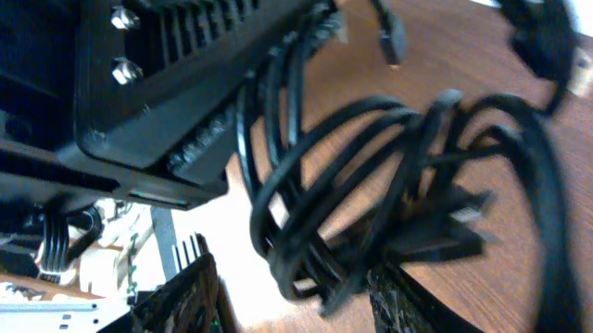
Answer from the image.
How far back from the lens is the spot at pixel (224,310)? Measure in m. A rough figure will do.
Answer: 0.52 m
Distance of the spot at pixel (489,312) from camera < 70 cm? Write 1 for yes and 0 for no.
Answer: 1
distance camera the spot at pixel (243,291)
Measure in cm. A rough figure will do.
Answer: 52 cm
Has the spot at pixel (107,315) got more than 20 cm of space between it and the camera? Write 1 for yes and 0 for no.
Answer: 1
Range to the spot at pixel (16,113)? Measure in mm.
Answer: 80 mm
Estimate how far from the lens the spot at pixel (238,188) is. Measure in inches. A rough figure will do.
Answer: 26 in
